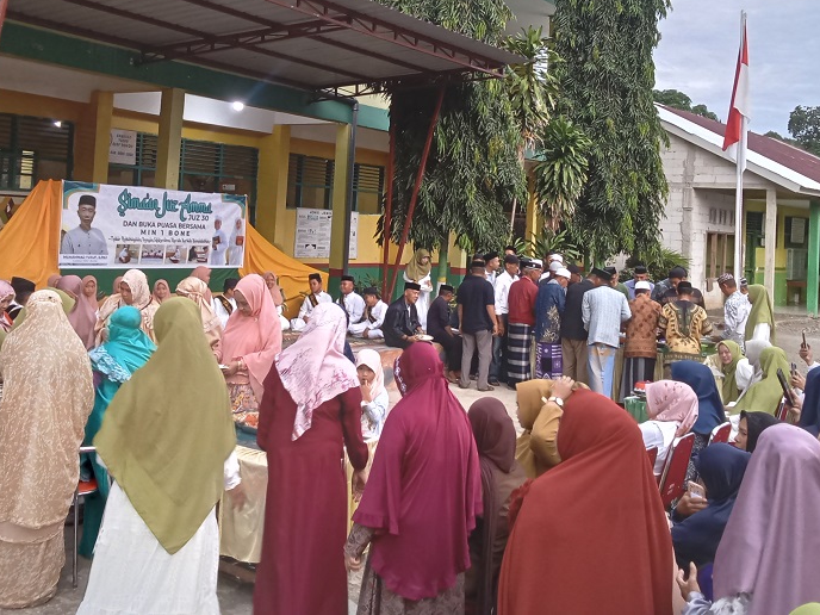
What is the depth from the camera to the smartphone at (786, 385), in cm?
400.0
